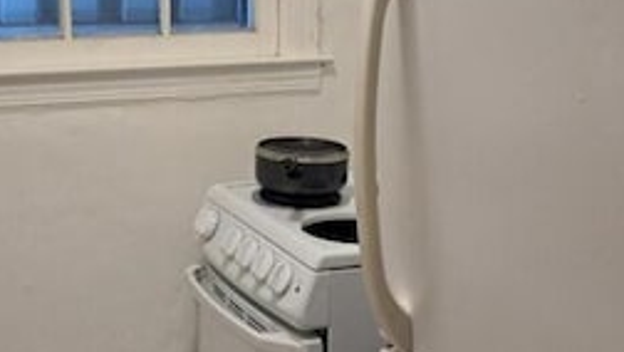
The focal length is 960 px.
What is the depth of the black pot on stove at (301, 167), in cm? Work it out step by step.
Opposite edges: (253, 170), (349, 170)
True span ≈ 19.2 cm
Span in pixels = 349 - 253 = 96 px
Depth = focal length · true span / span in pixels = 960 · 19.2 / 96 = 192.0 cm
